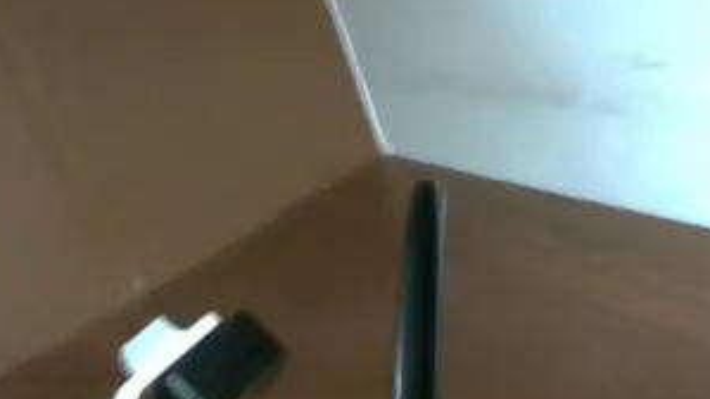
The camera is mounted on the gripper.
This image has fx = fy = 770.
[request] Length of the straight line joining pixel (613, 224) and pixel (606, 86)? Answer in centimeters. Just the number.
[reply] 15.1
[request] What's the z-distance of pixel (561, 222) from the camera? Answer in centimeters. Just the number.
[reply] 86.6
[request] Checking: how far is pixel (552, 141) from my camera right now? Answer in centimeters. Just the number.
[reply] 89.8
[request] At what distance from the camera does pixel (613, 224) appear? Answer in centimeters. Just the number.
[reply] 82.5
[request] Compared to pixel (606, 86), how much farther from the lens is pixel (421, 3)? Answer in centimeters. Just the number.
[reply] 18.8
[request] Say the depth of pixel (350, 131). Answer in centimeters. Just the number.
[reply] 119.0
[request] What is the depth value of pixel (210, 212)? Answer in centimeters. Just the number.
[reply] 108.2
